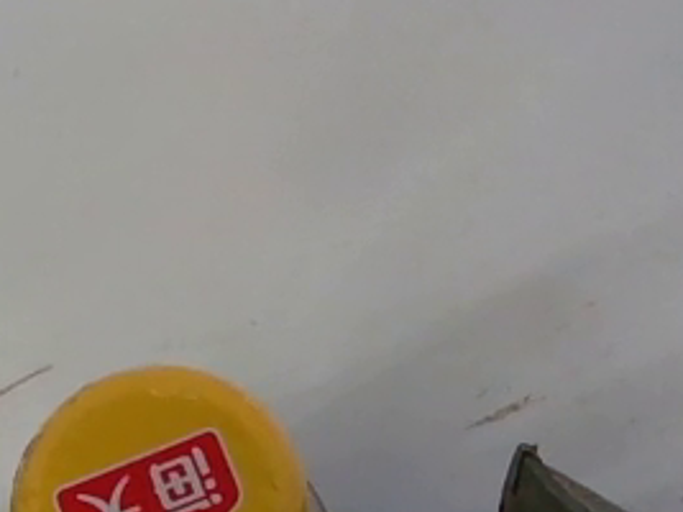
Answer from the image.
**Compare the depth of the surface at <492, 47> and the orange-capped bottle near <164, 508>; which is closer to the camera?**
orange-capped bottle near <164, 508>

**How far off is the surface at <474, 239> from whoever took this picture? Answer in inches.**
13.1

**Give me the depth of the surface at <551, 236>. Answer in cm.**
33.6

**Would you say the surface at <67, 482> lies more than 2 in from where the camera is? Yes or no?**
Yes.

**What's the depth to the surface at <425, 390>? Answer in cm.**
31.7

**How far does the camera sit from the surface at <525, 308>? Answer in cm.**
32.8

